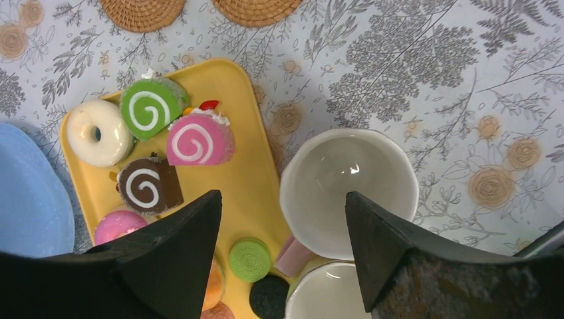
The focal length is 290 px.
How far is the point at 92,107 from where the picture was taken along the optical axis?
0.920 ft

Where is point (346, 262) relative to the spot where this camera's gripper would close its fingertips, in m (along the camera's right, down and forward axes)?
(0.040, 0.045, 0.033)

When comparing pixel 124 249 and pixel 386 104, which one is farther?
pixel 386 104

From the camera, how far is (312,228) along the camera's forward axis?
18.4cm

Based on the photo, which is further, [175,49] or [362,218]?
[175,49]

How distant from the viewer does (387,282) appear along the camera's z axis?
0.089 meters

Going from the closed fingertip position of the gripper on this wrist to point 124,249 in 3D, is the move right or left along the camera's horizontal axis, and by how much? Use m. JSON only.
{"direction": "left", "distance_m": 0.040}

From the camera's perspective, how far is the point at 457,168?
27.0cm

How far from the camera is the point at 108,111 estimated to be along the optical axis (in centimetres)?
28.0

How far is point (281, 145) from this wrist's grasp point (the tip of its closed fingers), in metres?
0.146

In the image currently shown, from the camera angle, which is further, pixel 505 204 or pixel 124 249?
pixel 505 204

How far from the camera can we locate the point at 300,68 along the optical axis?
0.281 m

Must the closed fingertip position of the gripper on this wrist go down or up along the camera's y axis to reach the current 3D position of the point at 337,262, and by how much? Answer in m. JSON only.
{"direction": "down", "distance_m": 0.044}

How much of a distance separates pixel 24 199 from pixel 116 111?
0.174 meters

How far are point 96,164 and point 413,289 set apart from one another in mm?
317

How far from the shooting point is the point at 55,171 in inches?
12.95

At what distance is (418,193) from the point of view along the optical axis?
0.168 metres

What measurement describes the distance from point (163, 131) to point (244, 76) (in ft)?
0.339

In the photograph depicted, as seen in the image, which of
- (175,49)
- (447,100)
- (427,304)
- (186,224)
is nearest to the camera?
(427,304)

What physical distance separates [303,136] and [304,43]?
90 millimetres

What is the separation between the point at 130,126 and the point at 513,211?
14.47 inches

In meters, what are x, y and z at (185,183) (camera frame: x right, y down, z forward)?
(-0.106, 0.022, 0.306)

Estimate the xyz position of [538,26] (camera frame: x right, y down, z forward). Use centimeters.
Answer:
(22.3, -11.9, 25.0)

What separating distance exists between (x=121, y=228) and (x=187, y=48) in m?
0.194

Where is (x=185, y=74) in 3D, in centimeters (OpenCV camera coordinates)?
(-10.0, -8.9, 28.8)

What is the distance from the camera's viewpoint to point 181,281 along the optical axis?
3.64 inches

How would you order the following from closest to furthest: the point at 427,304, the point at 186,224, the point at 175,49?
the point at 427,304
the point at 186,224
the point at 175,49
